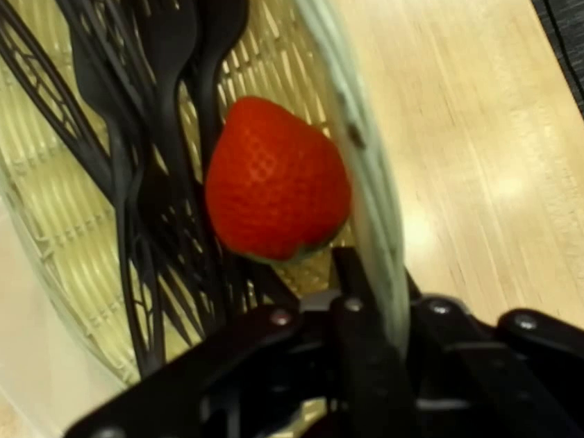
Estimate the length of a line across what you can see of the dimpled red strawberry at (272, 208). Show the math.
True size ≈ 4.6 cm
Endpoints: (255, 258), (303, 120)
Size in pixels = √((303 - 255)² + (258 - 120)²) = 146 px
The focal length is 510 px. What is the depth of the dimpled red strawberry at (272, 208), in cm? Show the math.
Depth = focal length × true size / size in pixels = 510 × 4.6 / 146 = 16.1 cm
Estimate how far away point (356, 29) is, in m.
0.421
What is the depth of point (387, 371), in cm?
9.4
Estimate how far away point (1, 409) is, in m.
0.358
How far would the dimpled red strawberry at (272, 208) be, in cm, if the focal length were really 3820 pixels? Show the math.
Depth = focal length × true size / size in pixels = 3820 × 4.6 / 146 = 120.4 cm
